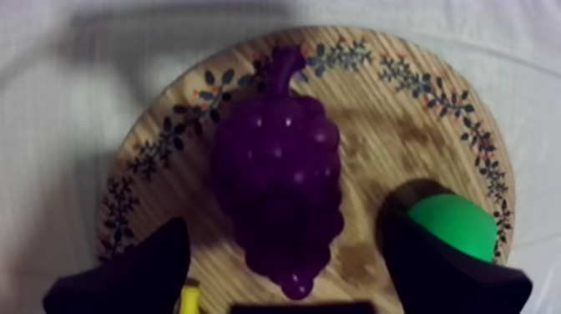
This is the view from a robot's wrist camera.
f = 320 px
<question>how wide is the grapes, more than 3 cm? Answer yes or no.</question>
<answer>yes</answer>
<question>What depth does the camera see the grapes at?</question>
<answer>~14.5 cm</answer>
